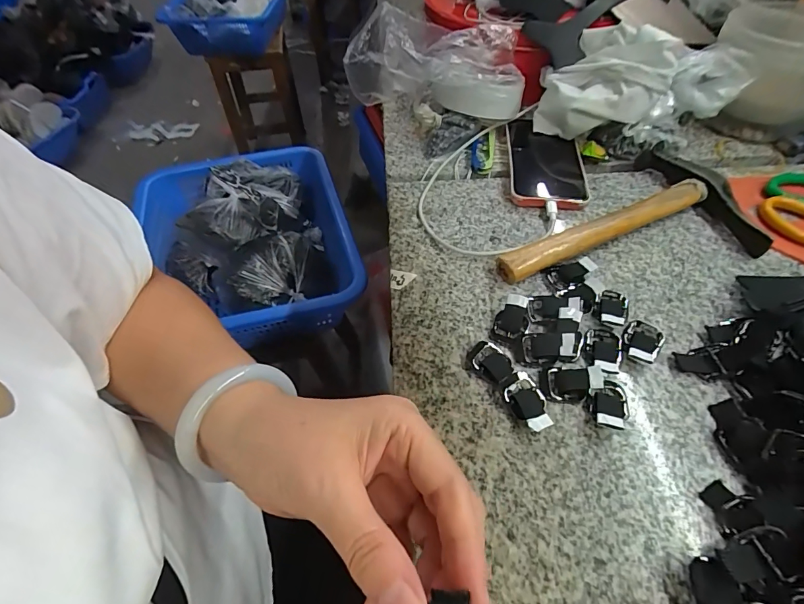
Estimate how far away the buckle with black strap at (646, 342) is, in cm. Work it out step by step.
Edge pixels: (622, 332), (660, 351)
Actual span ~ 3.0 cm
Span in the image = sqrt((660 - 622)**2 + (351 - 332)**2) = 42 px
Focal length ~ 420 px
Distance from the camera = focal length * actual span / span in the image = 420 * 3.0 / 42 = 30.0 cm
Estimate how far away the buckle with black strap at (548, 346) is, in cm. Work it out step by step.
Edge pixels: (521, 348), (582, 344)
Actual span ~ 4.3 cm
Span in the image = sqrt((582 - 521)**2 + (348 - 344)**2) = 61 px
Distance from the camera = focal length * actual span / span in the image = 420 * 4.3 / 61 = 29.6 cm
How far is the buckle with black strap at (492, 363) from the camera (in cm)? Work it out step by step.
Edge pixels: (472, 347), (509, 377)
Actual span ~ 3.4 cm
Span in the image = sqrt((509 - 472)**2 + (377 - 347)**2) = 48 px
Distance from the camera = focal length * actual span / span in the image = 420 * 3.4 / 48 = 29.8 cm
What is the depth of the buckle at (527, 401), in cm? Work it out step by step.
Edge pixels: (510, 375), (546, 428)
Actual span ~ 4.2 cm
Span in the image = sqrt((546 - 510)**2 + (428 - 375)**2) = 64 px
Distance from the camera = focal length * actual span / span in the image = 420 * 4.2 / 64 = 27.6 cm
